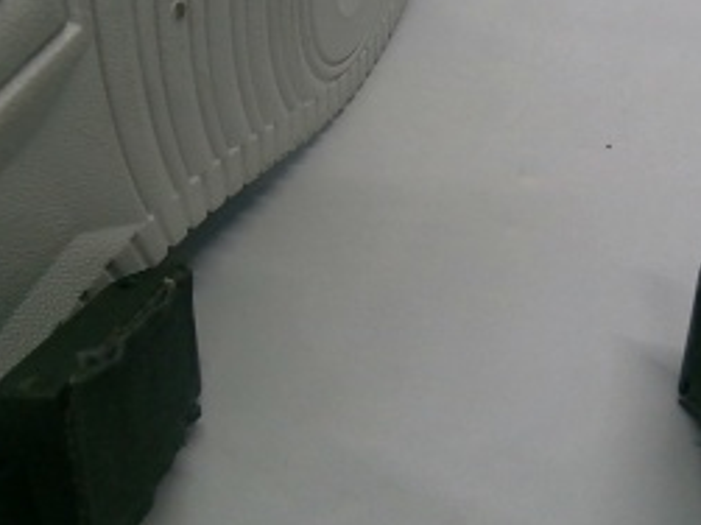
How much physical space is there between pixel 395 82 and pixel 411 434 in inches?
3.59

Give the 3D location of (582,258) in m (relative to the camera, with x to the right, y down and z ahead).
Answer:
(0.046, -0.001, 0.119)

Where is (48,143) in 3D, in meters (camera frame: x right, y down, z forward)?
(-0.037, -0.015, 0.077)

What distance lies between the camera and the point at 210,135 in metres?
0.104

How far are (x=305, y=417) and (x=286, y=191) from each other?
52 mm

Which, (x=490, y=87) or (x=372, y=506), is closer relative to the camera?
(x=372, y=506)

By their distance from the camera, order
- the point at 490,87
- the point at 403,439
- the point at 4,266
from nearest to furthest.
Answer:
the point at 4,266
the point at 403,439
the point at 490,87

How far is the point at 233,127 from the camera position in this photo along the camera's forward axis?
0.109m

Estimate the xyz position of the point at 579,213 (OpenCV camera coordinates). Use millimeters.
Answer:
(48, -10, 125)

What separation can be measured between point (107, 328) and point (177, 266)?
1.9 cm

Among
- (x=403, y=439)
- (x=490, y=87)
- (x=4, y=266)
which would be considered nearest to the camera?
(x=4, y=266)

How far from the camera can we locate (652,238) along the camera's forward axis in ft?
0.396

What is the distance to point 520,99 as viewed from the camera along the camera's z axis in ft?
0.484

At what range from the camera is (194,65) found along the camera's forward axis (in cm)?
9.4

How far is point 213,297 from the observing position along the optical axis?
117 mm

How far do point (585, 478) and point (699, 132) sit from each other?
0.090m

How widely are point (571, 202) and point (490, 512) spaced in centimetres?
6.7

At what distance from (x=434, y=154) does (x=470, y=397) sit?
0.194 ft

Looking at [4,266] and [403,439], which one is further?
[403,439]

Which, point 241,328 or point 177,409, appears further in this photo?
point 241,328

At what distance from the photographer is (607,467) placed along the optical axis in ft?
0.311

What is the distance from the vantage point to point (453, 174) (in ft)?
0.438

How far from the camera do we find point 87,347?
0.215ft
